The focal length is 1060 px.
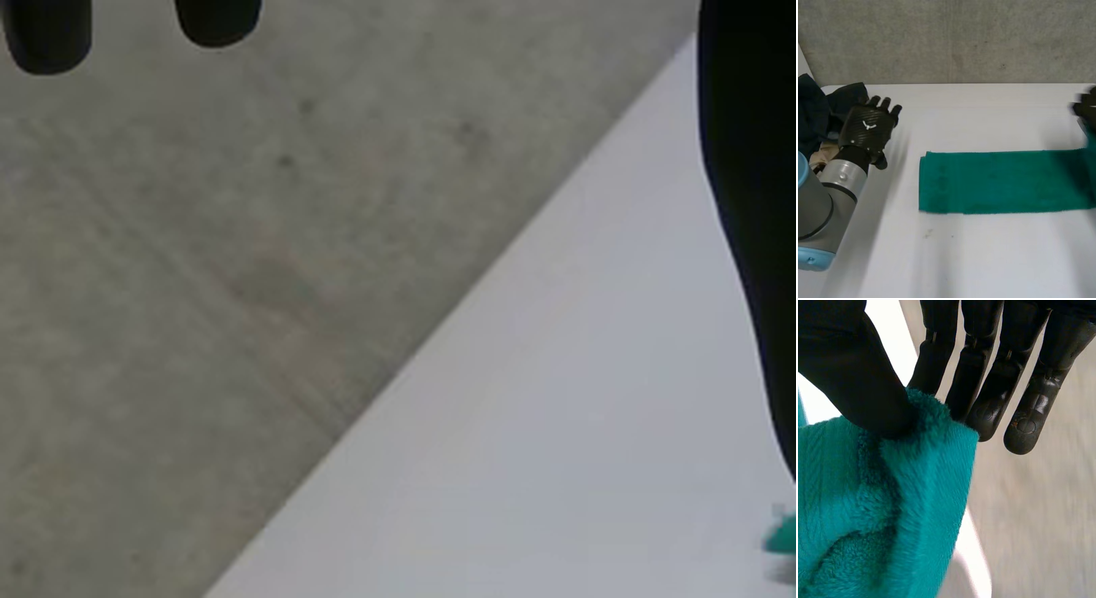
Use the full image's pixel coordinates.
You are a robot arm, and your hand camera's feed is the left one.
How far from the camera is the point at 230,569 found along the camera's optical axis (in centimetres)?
65.2

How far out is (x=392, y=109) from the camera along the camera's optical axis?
74.4cm

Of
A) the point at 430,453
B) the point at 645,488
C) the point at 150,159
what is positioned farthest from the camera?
the point at 150,159

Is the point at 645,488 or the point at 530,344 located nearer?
the point at 645,488

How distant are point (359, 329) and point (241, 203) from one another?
0.378 feet

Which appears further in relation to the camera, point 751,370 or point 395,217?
point 395,217

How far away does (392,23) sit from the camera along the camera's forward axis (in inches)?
29.56

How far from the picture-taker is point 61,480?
2.046ft

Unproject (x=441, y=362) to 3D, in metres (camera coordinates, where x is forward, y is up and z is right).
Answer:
(0.672, -0.041, 0.025)

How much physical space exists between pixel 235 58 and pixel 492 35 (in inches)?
7.44

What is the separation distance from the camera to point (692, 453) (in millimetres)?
379

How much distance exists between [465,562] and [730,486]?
123mm

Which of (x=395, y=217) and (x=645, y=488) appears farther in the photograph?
(x=395, y=217)

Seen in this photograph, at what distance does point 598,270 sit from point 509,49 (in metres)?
0.254

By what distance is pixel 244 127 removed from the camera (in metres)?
0.699

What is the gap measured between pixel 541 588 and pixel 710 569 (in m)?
0.072

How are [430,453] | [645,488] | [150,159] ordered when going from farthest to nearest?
[150,159] > [430,453] > [645,488]

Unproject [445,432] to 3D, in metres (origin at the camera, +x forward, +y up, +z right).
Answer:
(0.565, -0.071, 0.025)

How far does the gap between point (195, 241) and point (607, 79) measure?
1.096ft

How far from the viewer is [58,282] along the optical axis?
25.07 inches

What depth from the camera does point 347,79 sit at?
2.403ft

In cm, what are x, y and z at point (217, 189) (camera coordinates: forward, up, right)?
(68.6, 7.0, -11.7)

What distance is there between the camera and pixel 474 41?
0.776 metres
